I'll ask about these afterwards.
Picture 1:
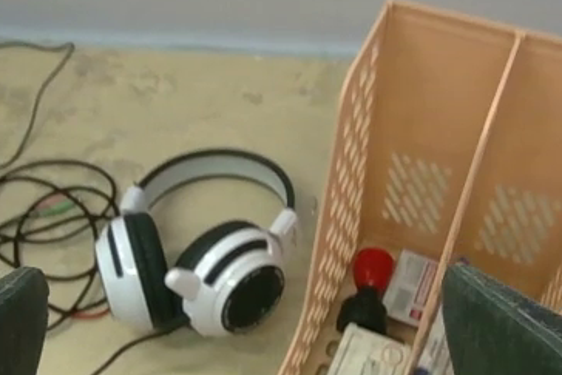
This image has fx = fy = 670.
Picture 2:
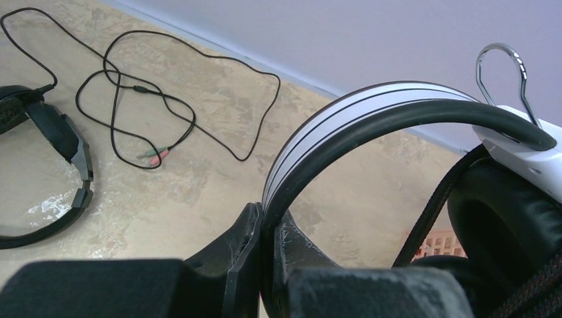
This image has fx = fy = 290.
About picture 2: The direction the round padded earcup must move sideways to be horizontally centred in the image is right.
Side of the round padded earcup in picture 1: left.
